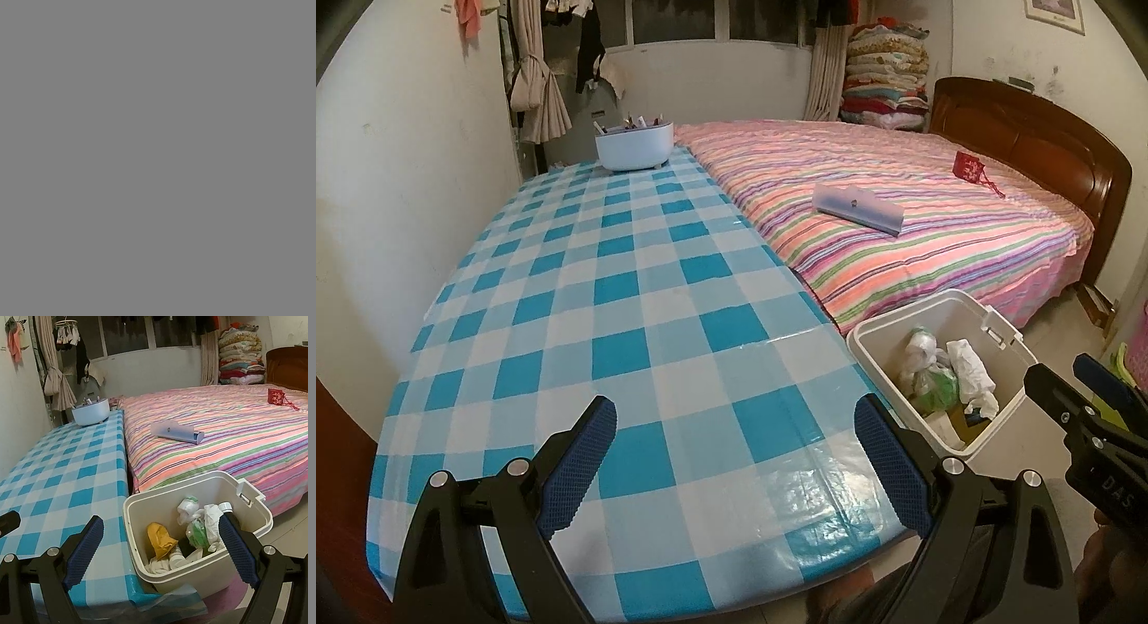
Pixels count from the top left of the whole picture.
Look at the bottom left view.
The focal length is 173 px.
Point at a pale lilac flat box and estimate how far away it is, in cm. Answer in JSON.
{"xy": [175, 432], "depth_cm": 47.1}
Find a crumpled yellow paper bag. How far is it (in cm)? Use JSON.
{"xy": [161, 538], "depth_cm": 31.8}
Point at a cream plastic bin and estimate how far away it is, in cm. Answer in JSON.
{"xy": [200, 571], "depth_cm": 19.2}
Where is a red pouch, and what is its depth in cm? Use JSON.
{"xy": [276, 395], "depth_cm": 79.2}
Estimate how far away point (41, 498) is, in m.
0.359
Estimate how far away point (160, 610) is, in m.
0.202
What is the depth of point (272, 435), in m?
0.479
